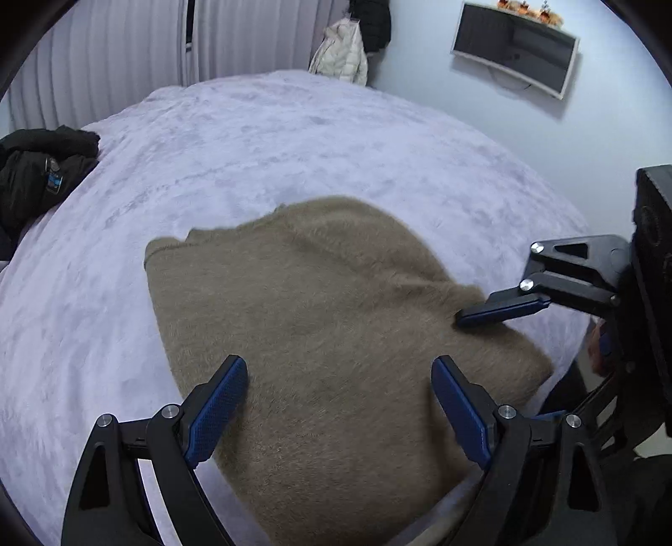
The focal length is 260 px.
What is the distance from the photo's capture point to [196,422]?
64 mm

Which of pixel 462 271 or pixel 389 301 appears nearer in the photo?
pixel 389 301

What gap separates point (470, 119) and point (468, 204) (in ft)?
4.532

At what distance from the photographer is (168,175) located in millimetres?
329

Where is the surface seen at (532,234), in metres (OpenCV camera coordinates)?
(0.299, -0.081, 0.312)

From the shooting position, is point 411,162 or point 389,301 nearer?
point 389,301

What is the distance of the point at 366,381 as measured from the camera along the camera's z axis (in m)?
0.135

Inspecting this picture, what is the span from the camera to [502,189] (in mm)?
393

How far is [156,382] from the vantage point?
152 millimetres

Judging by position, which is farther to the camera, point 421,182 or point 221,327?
point 421,182

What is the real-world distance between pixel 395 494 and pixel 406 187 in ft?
1.166

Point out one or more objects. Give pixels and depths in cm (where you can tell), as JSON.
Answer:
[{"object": "wall screen", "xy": [515, 46]}, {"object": "lilac bed cover", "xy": [294, 147], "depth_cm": 40.5}, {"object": "white jacket", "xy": [342, 55]}, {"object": "tan knit sweater", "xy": [319, 336], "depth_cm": 15.4}]

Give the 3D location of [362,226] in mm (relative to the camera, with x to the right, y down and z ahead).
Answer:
(20, -50, 205)

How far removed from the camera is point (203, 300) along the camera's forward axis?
172mm

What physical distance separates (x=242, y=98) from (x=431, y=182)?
2.281 ft

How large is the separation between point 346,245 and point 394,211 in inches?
5.35

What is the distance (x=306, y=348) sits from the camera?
14.8 cm

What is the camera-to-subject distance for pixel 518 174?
1.492 feet
